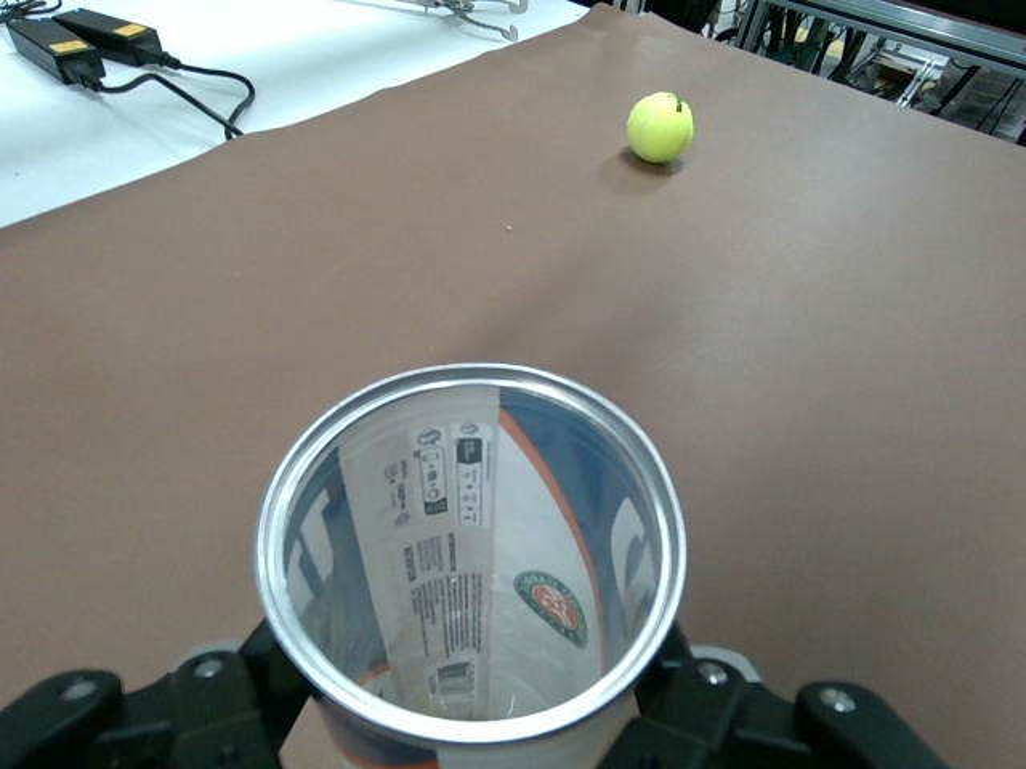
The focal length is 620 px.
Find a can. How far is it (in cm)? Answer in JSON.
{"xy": [472, 548], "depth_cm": 16.8}
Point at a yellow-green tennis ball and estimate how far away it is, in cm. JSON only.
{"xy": [661, 124], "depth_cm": 60.7}
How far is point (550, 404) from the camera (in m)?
0.137
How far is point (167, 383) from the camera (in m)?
0.377
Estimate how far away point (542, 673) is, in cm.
18.9
